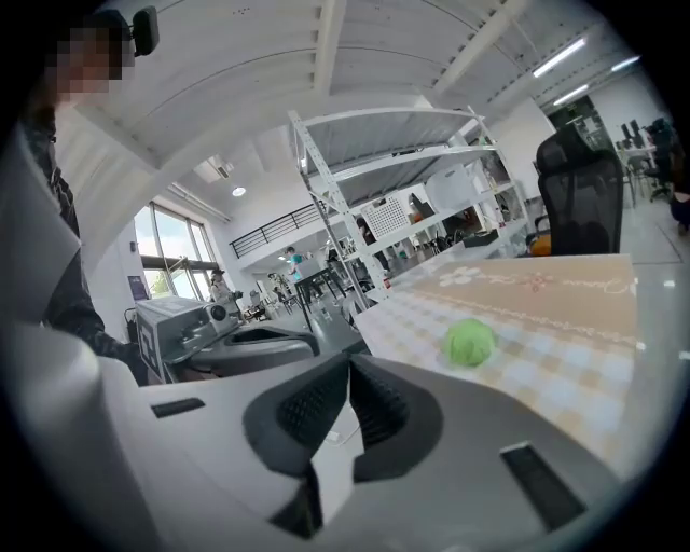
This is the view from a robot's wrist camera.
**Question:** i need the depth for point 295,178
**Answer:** It's about 6.1 m away.

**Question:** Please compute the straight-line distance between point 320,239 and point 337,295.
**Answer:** I get 3.8 m.

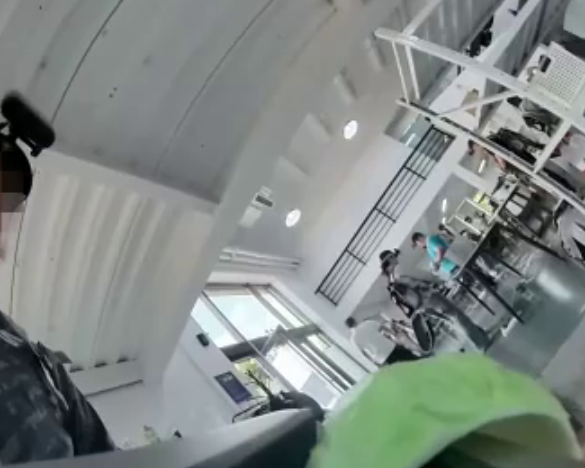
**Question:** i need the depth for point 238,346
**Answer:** It's about 4.2 m away.

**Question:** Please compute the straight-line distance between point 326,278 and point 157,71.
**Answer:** I get 6.5 m.

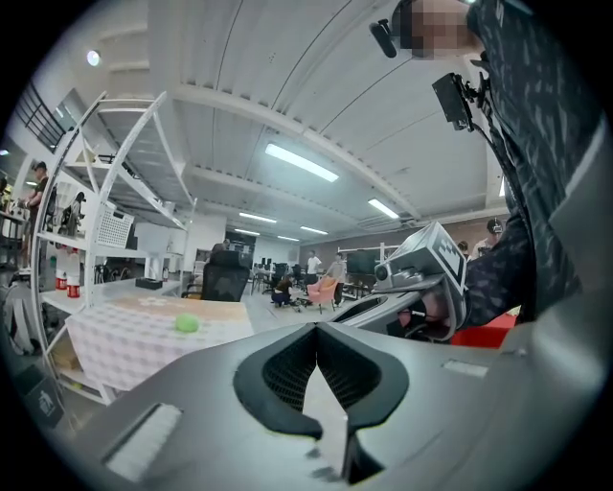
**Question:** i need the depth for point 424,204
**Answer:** It's about 3.1 m away.

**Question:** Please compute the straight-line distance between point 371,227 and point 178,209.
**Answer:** I get 7.1 m.

